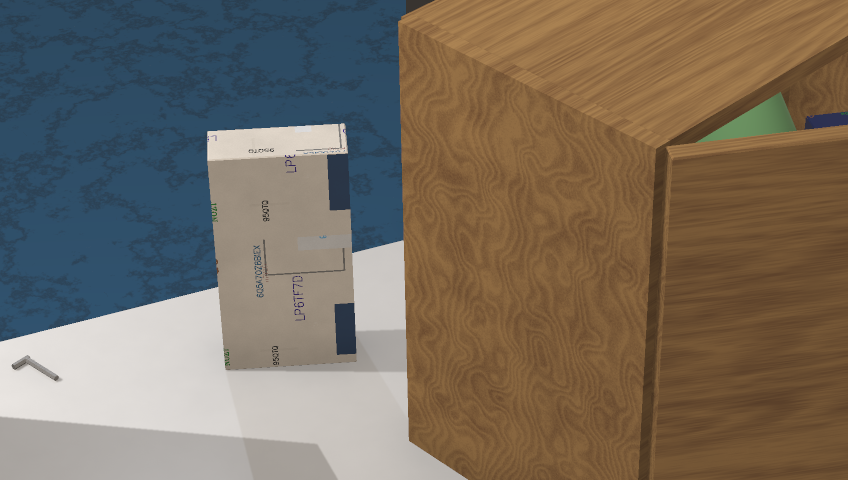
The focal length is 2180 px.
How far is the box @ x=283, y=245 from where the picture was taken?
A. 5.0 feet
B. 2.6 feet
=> A
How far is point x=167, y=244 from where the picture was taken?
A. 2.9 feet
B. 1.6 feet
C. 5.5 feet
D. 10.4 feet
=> D
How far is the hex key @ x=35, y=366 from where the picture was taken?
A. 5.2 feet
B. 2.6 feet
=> A
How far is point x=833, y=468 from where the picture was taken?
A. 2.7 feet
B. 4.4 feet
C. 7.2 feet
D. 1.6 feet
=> B
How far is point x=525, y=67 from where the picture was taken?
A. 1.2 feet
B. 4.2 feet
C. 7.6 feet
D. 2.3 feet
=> B
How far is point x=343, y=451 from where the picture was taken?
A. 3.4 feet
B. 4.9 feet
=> B
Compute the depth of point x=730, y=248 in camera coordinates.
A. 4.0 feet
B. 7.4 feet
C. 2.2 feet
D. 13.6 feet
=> A
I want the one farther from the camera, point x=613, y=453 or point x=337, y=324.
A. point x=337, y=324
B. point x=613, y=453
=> A
